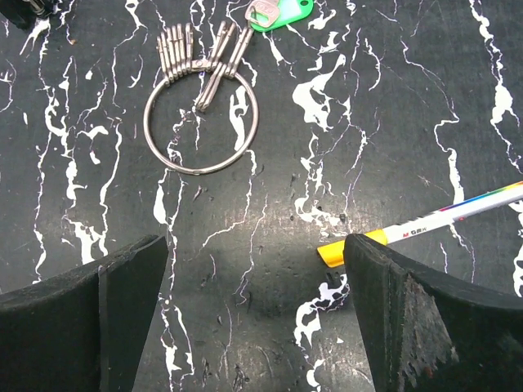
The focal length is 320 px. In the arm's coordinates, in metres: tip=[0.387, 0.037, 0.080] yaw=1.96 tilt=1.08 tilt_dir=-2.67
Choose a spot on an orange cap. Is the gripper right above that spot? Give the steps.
Orange cap: pixel (333, 253)
Spot straight below the gripper: (261, 243)
Error right in the image ≈ 0.045 m
Error up in the image ≈ -0.008 m
Image right, in the arm's axes = (cos(yaw), sin(yaw)) = (cos(1.96), sin(1.96)) = (-0.379, 0.925)
Image up, in the arm's axes = (-sin(yaw), cos(yaw)) = (-0.925, -0.379)
Move = error right × image right + error up × image up = 0.045 × (-0.379, 0.925) + (-0.008) × (-0.925, -0.379) = (-0.010, 0.045) m
Target = tip + move = (0.387, 0.037) + (-0.010, 0.045) = (0.377, 0.082) m
Distance to move = √((-0.010)² + 0.045²) = 0.046 m
Lined up (within 0.02 m)? 0.046 ≥ 0.02, so no
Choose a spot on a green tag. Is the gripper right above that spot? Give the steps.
Green tag: pixel (278, 13)
Spot straight below the gripper: (261, 243)
Error right in the image ≈ 0.013 m
Error up in the image ≈ 0.168 m
Image right, in the arm's axes = (cos(yaw), sin(yaw)) = (cos(1.96), sin(1.96)) = (-0.379, 0.925)
Image up, in the arm's axes = (-sin(yaw), cos(yaw)) = (-0.925, -0.379)
Move = error right × image right + error up × image up = 0.013 × (-0.379, 0.925) + 0.168 × (-0.925, -0.379) = (-0.160, -0.052) m
Target = tip + move = (0.387, 0.037) + (-0.160, -0.052) = (0.227, -0.015) m
Distance to move = √((-0.160)² + (-0.052)²) = 0.168 m
Lined up (within 0.02 m)? 0.168 ≥ 0.02, so no
